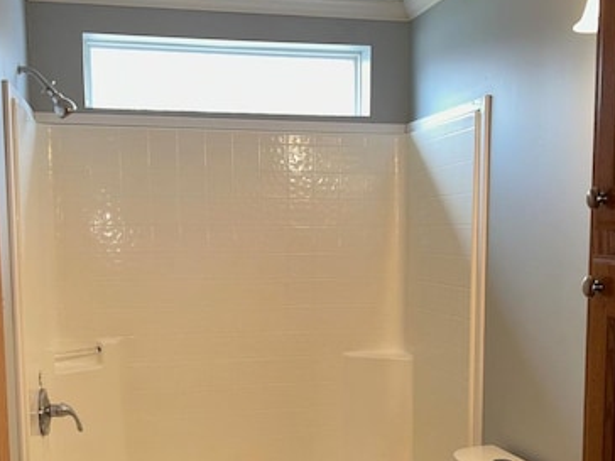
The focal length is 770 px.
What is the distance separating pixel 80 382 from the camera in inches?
123

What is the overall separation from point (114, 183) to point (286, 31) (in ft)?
3.19

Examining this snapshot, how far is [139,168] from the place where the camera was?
10.8ft

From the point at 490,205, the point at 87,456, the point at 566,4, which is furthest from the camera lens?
the point at 87,456

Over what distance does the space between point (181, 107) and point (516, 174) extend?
5.03ft

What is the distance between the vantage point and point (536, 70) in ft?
7.76

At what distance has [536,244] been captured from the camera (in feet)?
7.68

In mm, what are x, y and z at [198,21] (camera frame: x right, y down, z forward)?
(-449, -859, 3293)

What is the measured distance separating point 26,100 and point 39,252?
0.57 meters

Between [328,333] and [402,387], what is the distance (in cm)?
41

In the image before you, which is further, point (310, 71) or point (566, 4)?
point (310, 71)

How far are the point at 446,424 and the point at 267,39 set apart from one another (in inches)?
69.6

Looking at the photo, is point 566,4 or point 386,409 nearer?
point 566,4

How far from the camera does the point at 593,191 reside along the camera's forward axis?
38.0 inches

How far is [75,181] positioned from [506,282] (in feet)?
5.87

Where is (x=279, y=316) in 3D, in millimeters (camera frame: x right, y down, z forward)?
(-124, 386, 3426)

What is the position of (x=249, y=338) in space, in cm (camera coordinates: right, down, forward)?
(-26, 48, 340)

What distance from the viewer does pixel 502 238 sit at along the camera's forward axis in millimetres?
2576

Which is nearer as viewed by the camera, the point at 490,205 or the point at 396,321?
the point at 490,205

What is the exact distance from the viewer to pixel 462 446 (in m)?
2.80

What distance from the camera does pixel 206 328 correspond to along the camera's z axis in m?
3.36

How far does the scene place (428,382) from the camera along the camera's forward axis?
3196mm

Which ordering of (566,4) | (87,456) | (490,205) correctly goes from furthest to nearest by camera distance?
(87,456) > (490,205) > (566,4)
